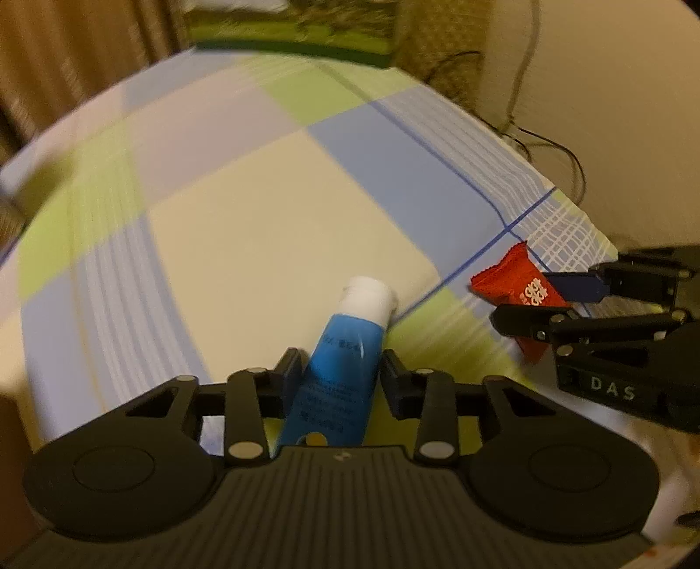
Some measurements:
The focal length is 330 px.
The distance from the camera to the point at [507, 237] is 21.4 cm.
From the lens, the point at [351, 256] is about 20.2 cm away.
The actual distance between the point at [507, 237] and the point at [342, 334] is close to 14.9 cm.
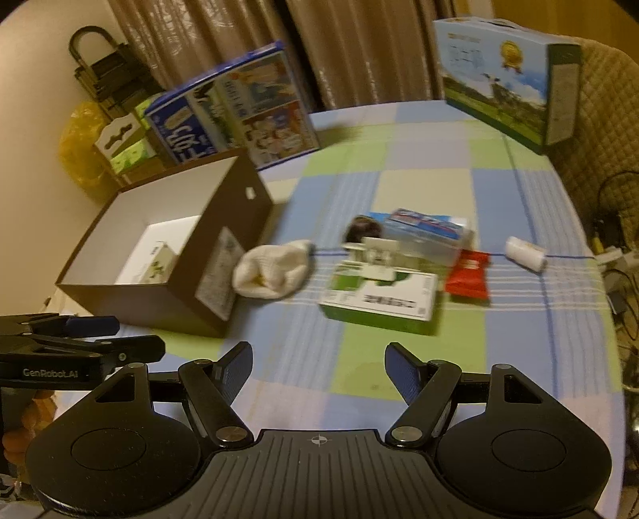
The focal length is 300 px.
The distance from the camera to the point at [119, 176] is 125.1 cm.
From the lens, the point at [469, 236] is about 33.8 cm away.
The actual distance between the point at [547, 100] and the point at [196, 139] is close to 61.1 cm.
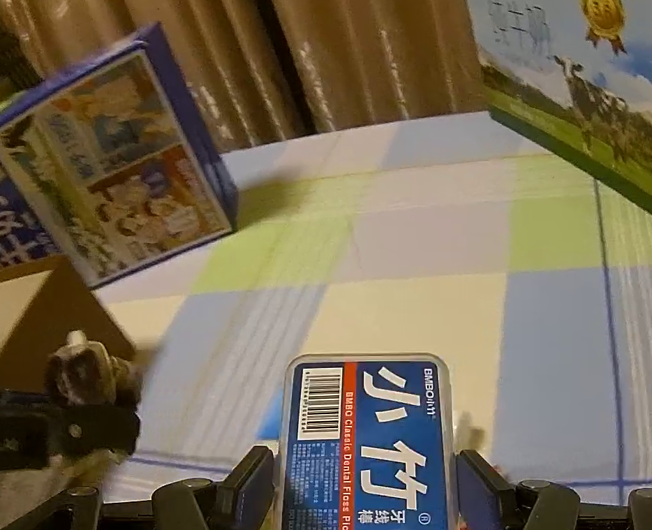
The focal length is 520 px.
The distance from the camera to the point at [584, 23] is 34.4 cm.
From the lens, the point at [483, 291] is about 37.3 cm away.
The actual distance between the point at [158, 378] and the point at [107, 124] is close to 23.9 cm.
